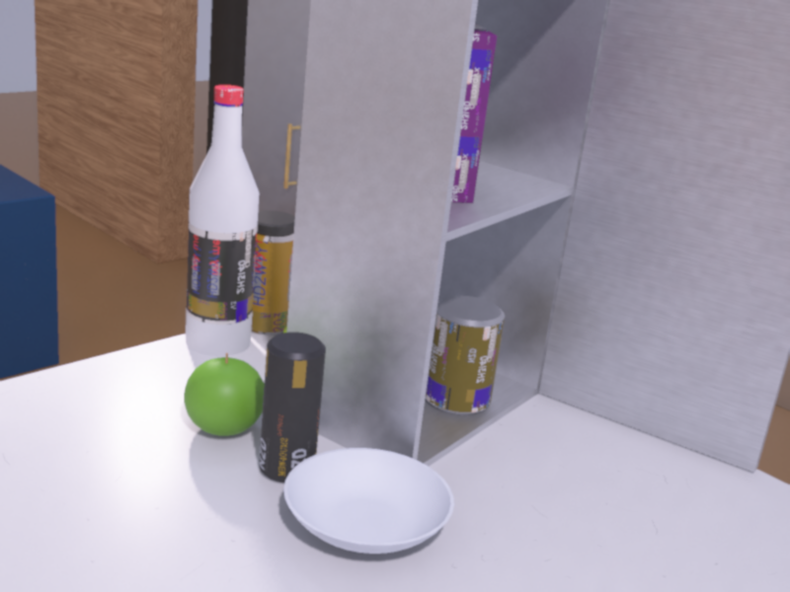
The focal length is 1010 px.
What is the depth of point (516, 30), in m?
1.052
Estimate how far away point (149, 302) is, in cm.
307.9
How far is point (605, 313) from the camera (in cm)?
108.1
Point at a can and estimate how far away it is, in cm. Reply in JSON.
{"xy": [290, 403], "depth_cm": 89.8}
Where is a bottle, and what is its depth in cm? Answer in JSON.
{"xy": [222, 238], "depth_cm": 110.5}
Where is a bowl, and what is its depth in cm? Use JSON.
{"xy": [368, 499], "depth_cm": 91.7}
